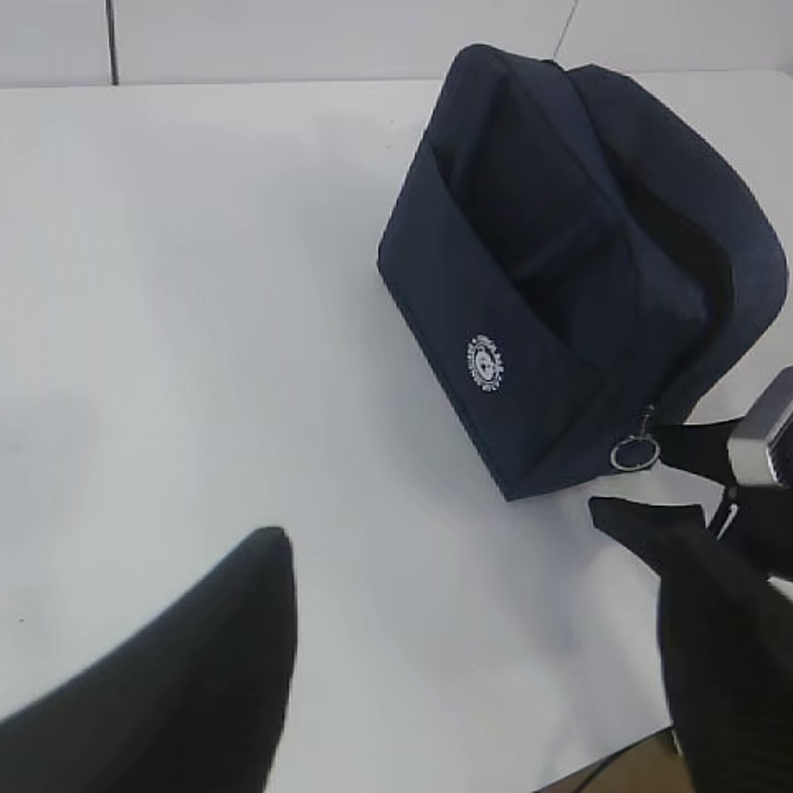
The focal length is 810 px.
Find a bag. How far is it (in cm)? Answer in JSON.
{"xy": [584, 268], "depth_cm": 40.9}
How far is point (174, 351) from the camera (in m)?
0.50
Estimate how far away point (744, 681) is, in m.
0.09
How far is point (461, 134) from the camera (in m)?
0.46
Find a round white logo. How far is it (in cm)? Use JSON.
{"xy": [484, 359], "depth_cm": 48.6}
